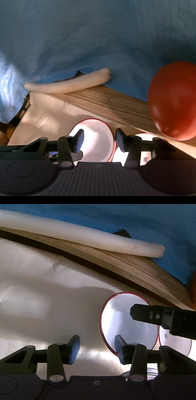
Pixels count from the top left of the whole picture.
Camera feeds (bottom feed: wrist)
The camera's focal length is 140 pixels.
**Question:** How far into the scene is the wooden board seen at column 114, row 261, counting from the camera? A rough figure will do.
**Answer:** 16 centimetres, roughly.

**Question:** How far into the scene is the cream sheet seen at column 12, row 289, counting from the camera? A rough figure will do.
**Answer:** 16 centimetres, roughly.

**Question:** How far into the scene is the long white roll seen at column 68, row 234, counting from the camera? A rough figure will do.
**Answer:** 13 centimetres, roughly.

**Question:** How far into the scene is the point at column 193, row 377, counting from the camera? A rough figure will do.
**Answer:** 5 centimetres, roughly.

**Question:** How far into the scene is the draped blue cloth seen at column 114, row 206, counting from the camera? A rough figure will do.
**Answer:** 14 centimetres, roughly.

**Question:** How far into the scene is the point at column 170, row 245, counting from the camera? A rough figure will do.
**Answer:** 17 centimetres, roughly.

